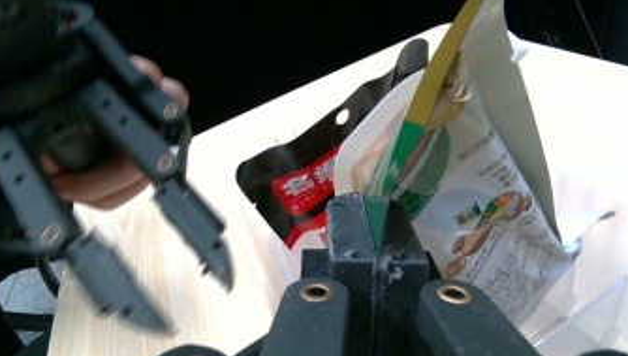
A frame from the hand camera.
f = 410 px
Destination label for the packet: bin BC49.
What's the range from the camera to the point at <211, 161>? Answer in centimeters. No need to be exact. 51 cm
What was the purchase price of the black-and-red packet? The price of the black-and-red packet cannot be determined from the photo.
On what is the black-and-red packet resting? On a light wooden table.
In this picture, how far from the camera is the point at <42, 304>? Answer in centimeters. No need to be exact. 134 cm
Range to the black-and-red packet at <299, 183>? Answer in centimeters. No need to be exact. 21 cm
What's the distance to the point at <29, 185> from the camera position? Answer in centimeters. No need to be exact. 14 cm
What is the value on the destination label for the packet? The destination label for the packet is BC49.
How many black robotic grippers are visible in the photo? Two black robotic grippers are visible.
